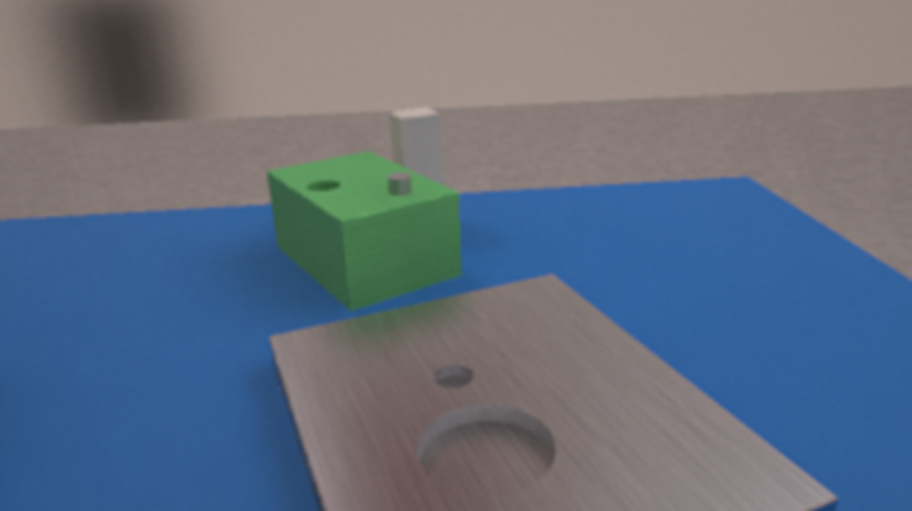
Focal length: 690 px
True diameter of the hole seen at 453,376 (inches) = 0.6
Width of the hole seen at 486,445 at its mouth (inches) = 1.6
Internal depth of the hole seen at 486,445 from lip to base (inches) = 0.3
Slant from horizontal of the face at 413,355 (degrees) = 0
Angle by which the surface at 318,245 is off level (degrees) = 90
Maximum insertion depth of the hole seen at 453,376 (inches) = 0.2
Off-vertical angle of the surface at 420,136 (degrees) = 0
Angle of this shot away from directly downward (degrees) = 66
